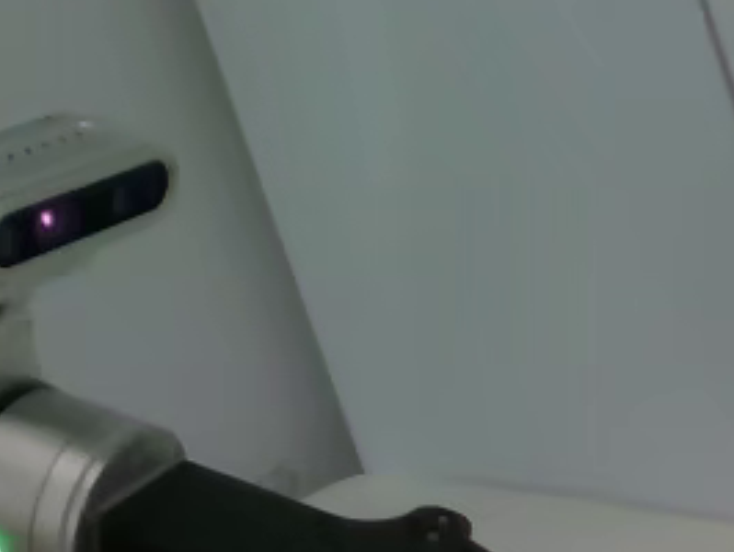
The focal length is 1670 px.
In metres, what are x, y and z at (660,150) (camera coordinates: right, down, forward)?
(0.133, -0.057, 0.765)

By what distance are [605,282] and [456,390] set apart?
0.510 ft

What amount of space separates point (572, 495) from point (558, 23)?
0.26 meters

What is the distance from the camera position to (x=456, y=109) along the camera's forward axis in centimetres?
86.4

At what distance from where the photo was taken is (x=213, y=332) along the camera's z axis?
1.08 m

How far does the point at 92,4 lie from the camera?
40.30 inches

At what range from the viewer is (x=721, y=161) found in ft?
2.43

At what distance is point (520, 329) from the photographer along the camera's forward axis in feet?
2.92

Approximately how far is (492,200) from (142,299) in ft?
0.92

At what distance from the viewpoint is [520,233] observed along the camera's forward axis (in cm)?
86.2

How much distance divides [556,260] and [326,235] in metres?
0.19

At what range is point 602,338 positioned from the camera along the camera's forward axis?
0.84 metres

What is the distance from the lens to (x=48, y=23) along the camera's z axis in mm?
1010

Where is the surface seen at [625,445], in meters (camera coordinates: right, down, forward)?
(0.130, 0.085, 0.862)

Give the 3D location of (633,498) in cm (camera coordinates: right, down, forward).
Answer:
(13.4, 11.2, 86.9)

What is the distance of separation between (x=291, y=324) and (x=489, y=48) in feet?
1.09

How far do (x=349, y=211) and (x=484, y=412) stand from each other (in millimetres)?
139

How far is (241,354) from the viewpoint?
108.8cm
